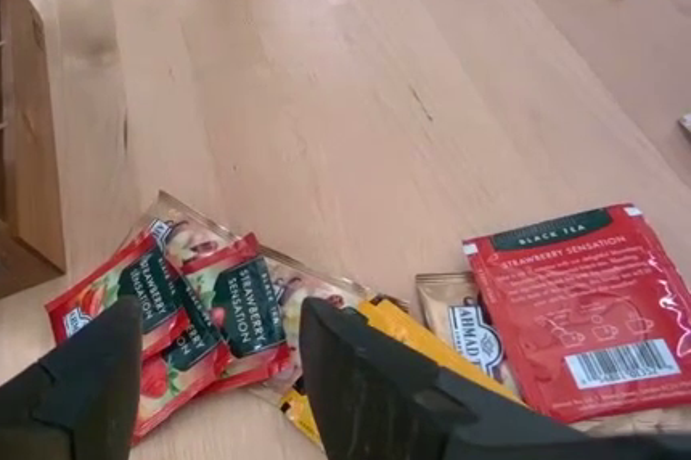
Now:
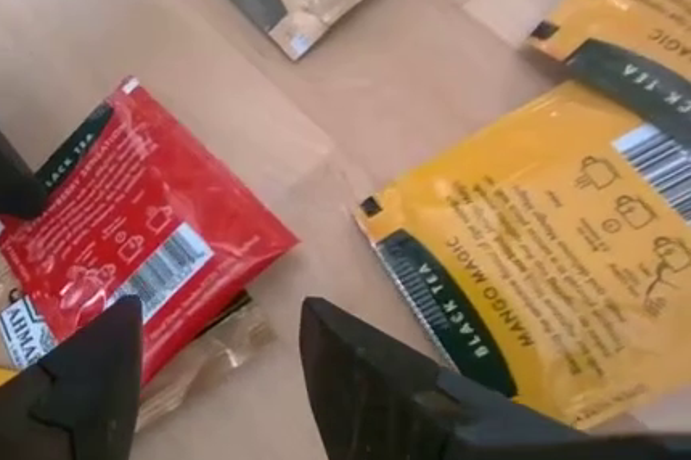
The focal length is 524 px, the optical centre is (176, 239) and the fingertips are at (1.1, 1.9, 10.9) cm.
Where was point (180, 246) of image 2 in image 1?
[652, 353]
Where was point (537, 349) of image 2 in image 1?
out of view
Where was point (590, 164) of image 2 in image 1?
out of view
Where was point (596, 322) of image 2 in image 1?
out of view
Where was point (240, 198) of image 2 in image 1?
out of view
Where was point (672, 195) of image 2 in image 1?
out of view
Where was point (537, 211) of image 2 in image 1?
out of view
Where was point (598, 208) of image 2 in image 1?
out of view
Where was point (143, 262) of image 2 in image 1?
[614, 347]
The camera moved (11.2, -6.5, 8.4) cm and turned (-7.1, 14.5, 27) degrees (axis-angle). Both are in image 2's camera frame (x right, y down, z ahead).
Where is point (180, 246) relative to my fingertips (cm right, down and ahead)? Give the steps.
In image 1: (652, 353)
Lens distortion: small
With the camera's turn undone = (652, 353) rotated by (7.1, -14.5, -27) degrees = (443, 112)
Disparity in x = 443 − 180 = 263 px
Pixels from centre = 443 − 176 = 267 px
Depth = (focal length × move right − pixels from centre × move ahead) ÷ disparity = (524 × 11.2 − 267 × 8.4) ÷ 263 = (5868.8 − 2242.8) ÷ 263 = 3626 ÷ 263 = 13.8 cm
Right of the camera = (x − centre x) × depth ÷ focal length = (180 − 176) × 13.8 ÷ 524 = 0.1 cm
Down from the camera = (y − centre y) × depth ÷ focal length = (246 − 239) × 13.8 ÷ 524 = 0.2 cm
Offset = (right, down, depth) − fingertips = (0.1, 0.2, 13.8) − (1.1, 1.9, 10.9) = (-1.0, -1.7, 2.9) cm
Between the fingers? no
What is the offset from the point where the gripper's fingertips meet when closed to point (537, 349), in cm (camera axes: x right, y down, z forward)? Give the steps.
In image 1: out of view, so can't triangulate
Estimated depth ≈ 11.1 cm
Right of the camera ≈ 7.8 cm
Down from the camera ≈ 2.4 cm
Offset = (right, down, depth) − fingertips = (7.8, 2.4, 11.1) − (1.1, 1.9, 10.9) = (6.7, 0.5, 0.2) cm
Between the fingers? no
